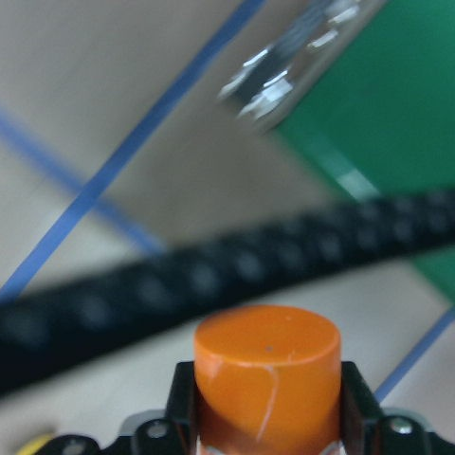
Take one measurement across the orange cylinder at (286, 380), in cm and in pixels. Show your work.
Physical size: about 4.3 cm
Endpoints: (196, 380), (339, 380)
Apparent size = 339 - 196 = 143 px
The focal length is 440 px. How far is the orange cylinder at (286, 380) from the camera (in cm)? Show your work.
Depth = focal length * physical size / apparent size = 440 * 4.3 / 143 = 13.2 cm
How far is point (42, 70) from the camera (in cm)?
24.8
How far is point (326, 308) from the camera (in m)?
0.294
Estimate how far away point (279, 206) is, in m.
0.275
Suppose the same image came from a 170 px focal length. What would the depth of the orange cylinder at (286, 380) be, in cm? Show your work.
Depth = focal length * physical size / apparent size = 170 * 4.3 / 143 = 5.1 cm
